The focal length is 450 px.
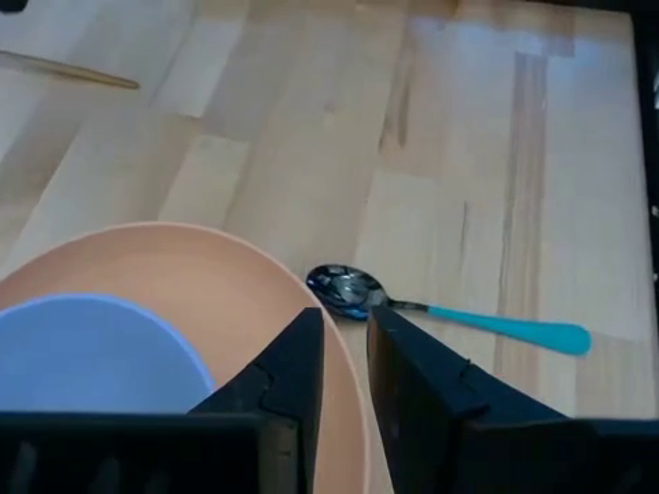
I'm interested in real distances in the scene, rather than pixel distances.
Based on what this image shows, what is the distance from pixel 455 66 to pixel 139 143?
0.267 metres

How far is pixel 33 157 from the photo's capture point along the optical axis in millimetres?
327

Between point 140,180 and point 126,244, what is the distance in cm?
7.1

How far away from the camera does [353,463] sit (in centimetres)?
22.7

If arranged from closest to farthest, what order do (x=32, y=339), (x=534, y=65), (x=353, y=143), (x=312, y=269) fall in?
(x=32, y=339)
(x=312, y=269)
(x=353, y=143)
(x=534, y=65)

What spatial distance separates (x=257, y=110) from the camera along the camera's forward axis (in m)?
0.354

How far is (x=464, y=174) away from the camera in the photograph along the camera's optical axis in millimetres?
334

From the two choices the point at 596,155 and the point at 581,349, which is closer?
the point at 581,349

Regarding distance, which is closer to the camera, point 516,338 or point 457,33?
point 516,338

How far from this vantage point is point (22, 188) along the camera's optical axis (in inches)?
12.36

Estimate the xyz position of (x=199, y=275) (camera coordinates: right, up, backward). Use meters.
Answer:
(-0.083, -0.018, -0.278)

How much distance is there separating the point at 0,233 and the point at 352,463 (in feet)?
0.928

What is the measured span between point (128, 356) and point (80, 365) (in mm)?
28

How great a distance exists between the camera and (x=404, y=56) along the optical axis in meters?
0.386

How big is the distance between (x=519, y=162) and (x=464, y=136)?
0.146ft

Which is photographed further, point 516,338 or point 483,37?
point 483,37

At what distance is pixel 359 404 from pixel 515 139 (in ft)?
0.782

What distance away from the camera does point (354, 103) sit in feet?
1.183

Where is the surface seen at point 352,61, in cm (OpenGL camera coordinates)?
(1.8, 15.8, -38.2)

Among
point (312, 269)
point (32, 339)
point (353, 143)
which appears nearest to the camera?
point (32, 339)

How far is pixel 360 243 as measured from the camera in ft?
1.001

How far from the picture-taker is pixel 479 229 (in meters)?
0.314

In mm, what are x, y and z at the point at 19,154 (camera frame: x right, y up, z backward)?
(-243, 73, -328)
